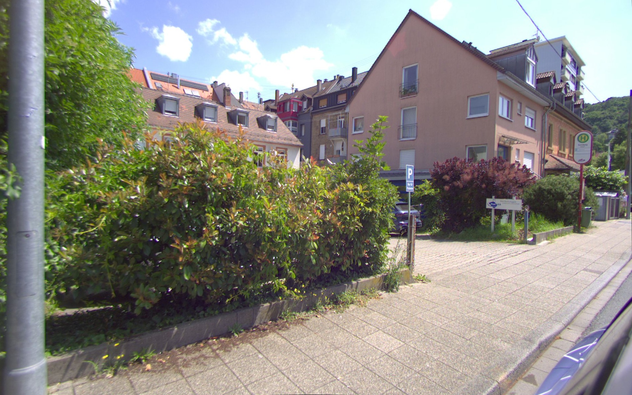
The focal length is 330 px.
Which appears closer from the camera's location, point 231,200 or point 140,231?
point 140,231

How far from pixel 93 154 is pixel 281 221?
1.68m

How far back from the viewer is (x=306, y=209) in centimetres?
357

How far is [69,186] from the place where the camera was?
2672 millimetres

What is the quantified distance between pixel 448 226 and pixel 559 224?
3443mm

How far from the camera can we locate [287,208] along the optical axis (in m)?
3.14

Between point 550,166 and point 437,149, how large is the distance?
959 centimetres

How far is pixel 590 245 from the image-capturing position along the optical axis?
29.0 feet

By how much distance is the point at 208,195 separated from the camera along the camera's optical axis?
2.86 m

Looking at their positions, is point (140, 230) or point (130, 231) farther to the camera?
point (130, 231)

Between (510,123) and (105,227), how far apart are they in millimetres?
21280

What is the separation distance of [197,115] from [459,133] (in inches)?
760

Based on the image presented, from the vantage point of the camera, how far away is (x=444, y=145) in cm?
1993

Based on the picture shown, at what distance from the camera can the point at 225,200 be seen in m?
2.96

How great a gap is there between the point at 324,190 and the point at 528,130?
21.7m

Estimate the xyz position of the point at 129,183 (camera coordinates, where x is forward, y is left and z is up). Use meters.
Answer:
(2.70, 1.51, 0.08)

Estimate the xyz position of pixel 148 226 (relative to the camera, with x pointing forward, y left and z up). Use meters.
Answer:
(2.57, 1.28, -0.25)

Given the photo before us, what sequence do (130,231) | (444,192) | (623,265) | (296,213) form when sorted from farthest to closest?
(444,192) → (623,265) → (296,213) → (130,231)

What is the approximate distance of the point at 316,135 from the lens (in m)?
46.0

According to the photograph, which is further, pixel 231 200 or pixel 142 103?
pixel 142 103

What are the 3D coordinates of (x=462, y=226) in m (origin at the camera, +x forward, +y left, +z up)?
(11.51, -5.32, -1.10)

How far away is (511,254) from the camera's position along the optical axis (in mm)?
7385

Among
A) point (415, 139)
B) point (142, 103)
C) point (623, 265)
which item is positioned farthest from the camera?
point (415, 139)
